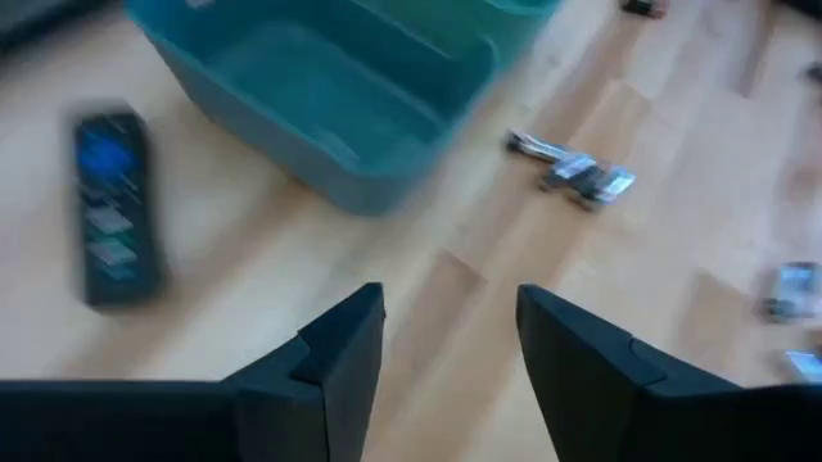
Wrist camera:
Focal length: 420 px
The straight-line distance between the gripper tips and the blue bin at pixel x=310, y=75 is 28.0 cm.
Measured from the fingertips, the black remote at pixel x=121, y=252 is 21.3 cm away.
